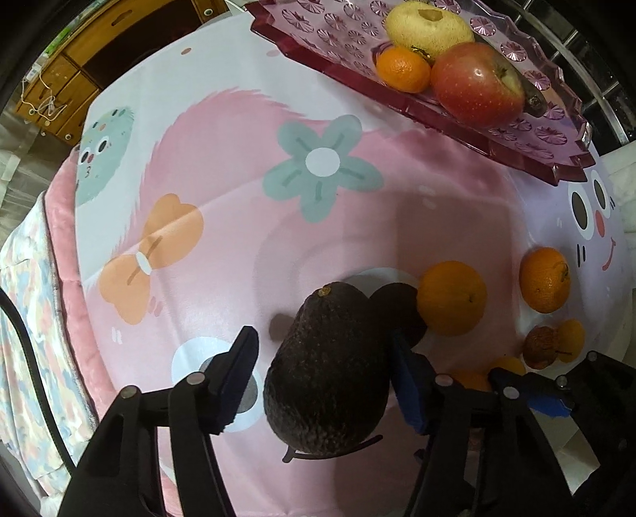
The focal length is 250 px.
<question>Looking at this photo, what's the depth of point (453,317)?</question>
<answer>103 mm</answer>
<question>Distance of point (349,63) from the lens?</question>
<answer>126 mm</answer>
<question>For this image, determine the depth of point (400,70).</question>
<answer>113 mm</answer>
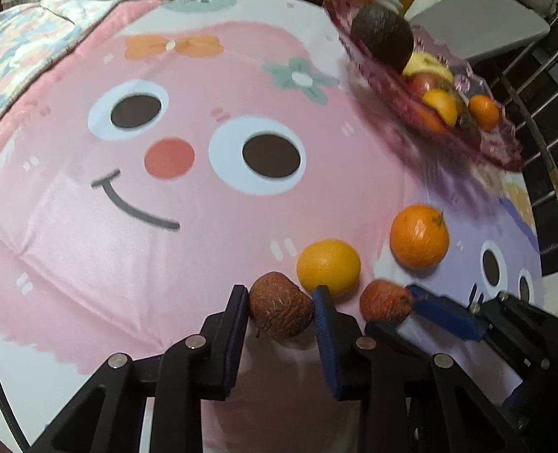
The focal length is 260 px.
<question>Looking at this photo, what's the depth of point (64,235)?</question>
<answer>120 mm</answer>
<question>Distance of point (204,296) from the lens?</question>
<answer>133 mm</answer>
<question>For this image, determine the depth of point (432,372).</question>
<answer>62 mm</answer>
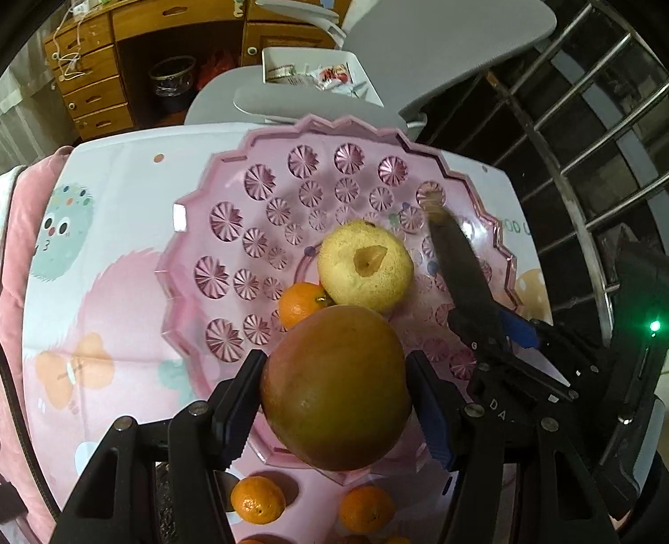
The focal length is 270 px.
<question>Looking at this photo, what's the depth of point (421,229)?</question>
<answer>254 mm</answer>
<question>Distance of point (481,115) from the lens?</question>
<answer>537 mm</answer>
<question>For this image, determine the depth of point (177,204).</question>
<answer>151 mm</answer>
